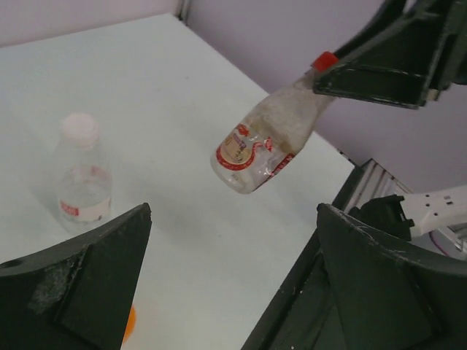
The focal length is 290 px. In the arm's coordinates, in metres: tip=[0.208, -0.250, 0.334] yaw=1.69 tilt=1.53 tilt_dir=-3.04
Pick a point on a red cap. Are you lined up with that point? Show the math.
Red cap: pixel (326, 60)
Going straight down, the gripper lands at: (153, 323)
Error right in the image ≈ 0.074 m
Error up in the image ≈ 0.144 m
Image right, in the arm's axes = (cos(yaw), sin(yaw)) = (cos(1.69), sin(1.69)) = (-0.119, 0.993)
Image up, in the arm's axes = (-sin(yaw), cos(yaw)) = (-0.993, -0.119)
Move = error right * image right + error up * image up = 0.074 * (-0.119, 0.993) + 0.144 * (-0.993, -0.119) = (-0.152, 0.056) m
Goal = tip + move = (0.208, -0.250) + (-0.152, 0.056) = (0.056, -0.194) m
Length of the move = sqrt((-0.152)^2 + 0.056^2) = 0.162 m
Lined up (within 0.02 m)? 0.162 >= 0.02, so no
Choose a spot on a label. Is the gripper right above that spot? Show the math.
Label: pixel (93, 213)
Going straight down, the gripper lands at: (153, 323)
Error right in the image ≈ -0.106 m
Error up in the image ≈ 0.108 m
Image right, in the arm's axes = (cos(yaw), sin(yaw)) = (cos(1.69), sin(1.69)) = (-0.119, 0.993)
Image up, in the arm's axes = (-sin(yaw), cos(yaw)) = (-0.993, -0.119)
Move = error right * image right + error up * image up = -0.106 * (-0.119, 0.993) + 0.108 * (-0.993, -0.119) = (-0.095, -0.118) m
Goal = tip + move = (0.208, -0.250) + (-0.095, -0.118) = (0.113, -0.368) m
Length of the move = sqrt((-0.095)^2 + (-0.118)^2) = 0.151 m
Lined up (within 0.02 m)? 0.151 >= 0.02, so no
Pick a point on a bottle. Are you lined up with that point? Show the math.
Bottle: pixel (274, 131)
Going straight down, the gripper lands at: (153, 323)
Error right in the image ≈ 0.046 m
Error up in the image ≈ 0.100 m
Image right, in the arm's axes = (cos(yaw), sin(yaw)) = (cos(1.69), sin(1.69)) = (-0.119, 0.993)
Image up, in the arm's axes = (-sin(yaw), cos(yaw)) = (-0.993, -0.119)
Move = error right * image right + error up * image up = 0.046 * (-0.119, 0.993) + 0.100 * (-0.993, -0.119) = (-0.105, 0.034) m
Goal = tip + move = (0.208, -0.250) + (-0.105, 0.034) = (0.103, -0.216) m
Length of the move = sqrt((-0.105)^2 + 0.034^2) = 0.110 m
Lined up (within 0.02 m)? 0.110 >= 0.02, so no
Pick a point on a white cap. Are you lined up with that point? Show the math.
White cap: pixel (78, 127)
Going straight down, the gripper lands at: (153, 323)
Error right in the image ≈ -0.117 m
Error up in the image ≈ 0.122 m
Image right, in the arm's axes = (cos(yaw), sin(yaw)) = (cos(1.69), sin(1.69)) = (-0.119, 0.993)
Image up, in the arm's axes = (-sin(yaw), cos(yaw)) = (-0.993, -0.119)
Move = error right * image right + error up * image up = -0.117 * (-0.119, 0.993) + 0.122 * (-0.993, -0.119) = (-0.107, -0.131) m
Goal = tip + move = (0.208, -0.250) + (-0.107, -0.131) = (0.101, -0.381) m
Length of the move = sqrt((-0.107)^2 + (-0.131)^2) = 0.169 m
Lined up (within 0.02 m)? 0.169 >= 0.02, so no
